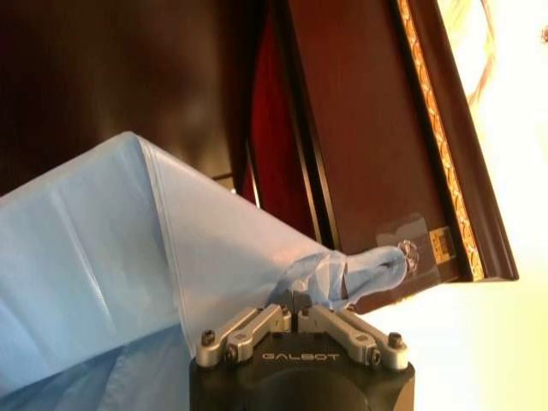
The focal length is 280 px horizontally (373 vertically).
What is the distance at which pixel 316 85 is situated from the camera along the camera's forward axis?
0.291m

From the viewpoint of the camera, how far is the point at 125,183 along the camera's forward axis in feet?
0.615

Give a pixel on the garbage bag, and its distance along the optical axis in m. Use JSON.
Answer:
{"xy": [128, 258], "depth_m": 0.199}

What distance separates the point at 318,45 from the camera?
0.984ft

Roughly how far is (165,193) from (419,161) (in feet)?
0.817

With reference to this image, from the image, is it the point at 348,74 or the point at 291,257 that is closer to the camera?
the point at 291,257

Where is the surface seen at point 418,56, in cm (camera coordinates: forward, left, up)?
(29.8, -15.1, 12.2)

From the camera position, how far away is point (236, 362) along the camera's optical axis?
0.129m

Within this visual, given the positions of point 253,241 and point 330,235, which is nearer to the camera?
point 253,241

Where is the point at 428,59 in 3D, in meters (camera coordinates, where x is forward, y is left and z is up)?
(0.297, -0.162, 0.119)

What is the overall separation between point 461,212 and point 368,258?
4.24 inches

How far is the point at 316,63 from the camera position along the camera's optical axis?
29.6 centimetres

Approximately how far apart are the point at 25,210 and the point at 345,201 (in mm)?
247

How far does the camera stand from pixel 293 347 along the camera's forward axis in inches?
5.54

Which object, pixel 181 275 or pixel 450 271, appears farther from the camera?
pixel 450 271

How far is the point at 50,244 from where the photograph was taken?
188mm

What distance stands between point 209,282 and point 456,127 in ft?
0.882

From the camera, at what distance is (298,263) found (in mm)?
215
